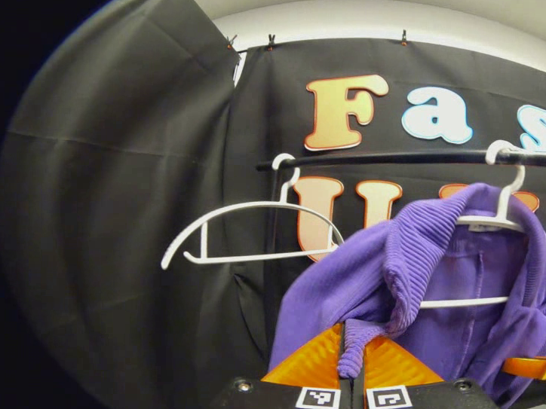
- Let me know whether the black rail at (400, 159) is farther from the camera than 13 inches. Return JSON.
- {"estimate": false}
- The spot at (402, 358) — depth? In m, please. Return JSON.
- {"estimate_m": 0.082}
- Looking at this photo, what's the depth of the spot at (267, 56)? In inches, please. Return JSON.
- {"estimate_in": 34.4}
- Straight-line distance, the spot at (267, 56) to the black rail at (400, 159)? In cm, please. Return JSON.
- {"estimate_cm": 94.2}
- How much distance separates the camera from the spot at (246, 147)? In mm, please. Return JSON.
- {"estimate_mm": 834}
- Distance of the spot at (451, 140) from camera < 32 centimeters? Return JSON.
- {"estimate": false}
